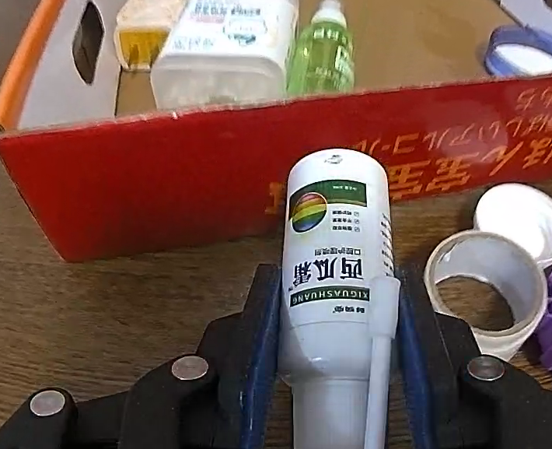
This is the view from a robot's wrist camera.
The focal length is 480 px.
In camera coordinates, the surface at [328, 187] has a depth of 0.118 m.
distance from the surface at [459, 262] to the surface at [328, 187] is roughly 0.079 m
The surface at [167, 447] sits 0.066 m from the camera.
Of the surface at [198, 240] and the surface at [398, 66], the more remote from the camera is the surface at [398, 66].
